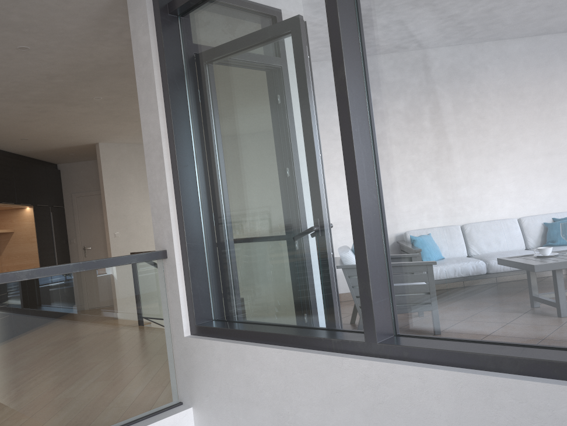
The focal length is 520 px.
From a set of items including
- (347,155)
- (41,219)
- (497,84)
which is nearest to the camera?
(497,84)

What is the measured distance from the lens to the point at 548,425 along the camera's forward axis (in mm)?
1587

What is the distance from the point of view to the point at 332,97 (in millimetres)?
2289

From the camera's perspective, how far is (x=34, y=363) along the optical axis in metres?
2.45

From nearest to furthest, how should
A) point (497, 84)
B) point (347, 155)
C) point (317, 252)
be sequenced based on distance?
point (497, 84) → point (347, 155) → point (317, 252)

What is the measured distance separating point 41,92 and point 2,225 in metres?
4.07

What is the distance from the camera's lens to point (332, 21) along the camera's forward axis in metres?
2.11

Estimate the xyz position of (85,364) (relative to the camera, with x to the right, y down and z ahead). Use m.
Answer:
(-1.01, 0.77, 2.62)

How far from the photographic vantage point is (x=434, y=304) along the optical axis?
201cm

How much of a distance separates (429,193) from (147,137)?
1.77 meters

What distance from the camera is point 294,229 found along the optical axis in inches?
98.8

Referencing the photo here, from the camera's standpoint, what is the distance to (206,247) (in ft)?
9.85

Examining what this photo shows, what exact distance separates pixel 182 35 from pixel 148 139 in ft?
2.08

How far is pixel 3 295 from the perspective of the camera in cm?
238

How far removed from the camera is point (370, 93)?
2.15 m

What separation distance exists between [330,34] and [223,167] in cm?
102

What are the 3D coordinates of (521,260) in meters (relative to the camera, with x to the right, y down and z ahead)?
(0.82, 0.16, 1.77)

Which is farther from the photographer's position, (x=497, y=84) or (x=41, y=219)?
(x=41, y=219)

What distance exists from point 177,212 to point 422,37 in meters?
1.65

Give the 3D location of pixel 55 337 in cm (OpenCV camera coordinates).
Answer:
(-112, 61, 253)

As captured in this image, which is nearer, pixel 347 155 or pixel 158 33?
pixel 347 155

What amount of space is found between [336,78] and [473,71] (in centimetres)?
54

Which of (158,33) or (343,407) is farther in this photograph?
(158,33)
